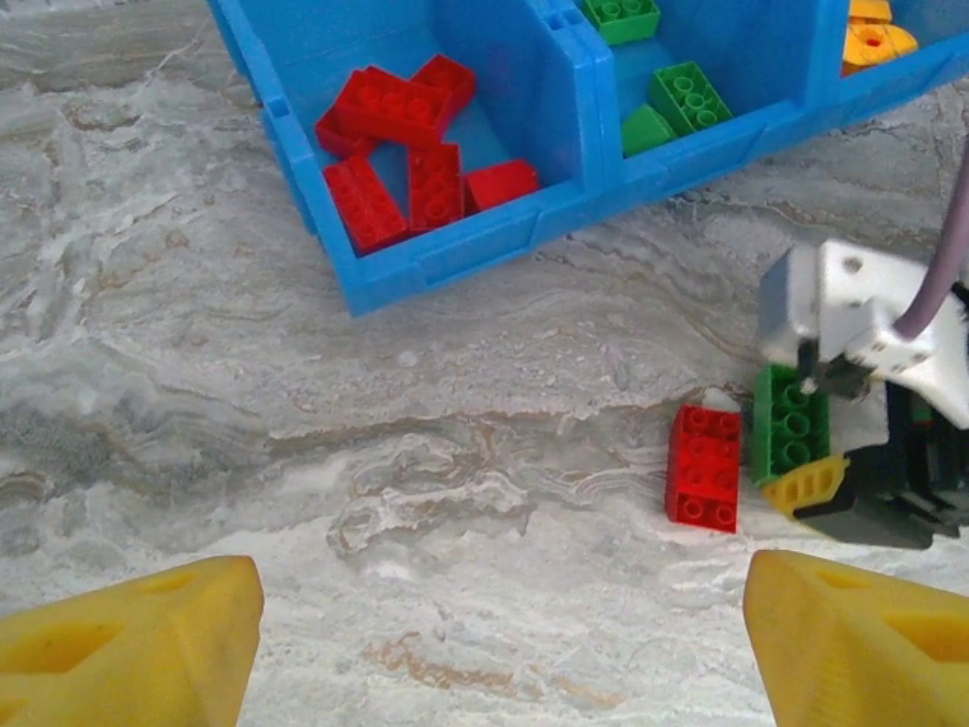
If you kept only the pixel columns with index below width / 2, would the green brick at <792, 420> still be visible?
no

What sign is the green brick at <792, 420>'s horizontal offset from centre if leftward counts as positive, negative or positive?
negative

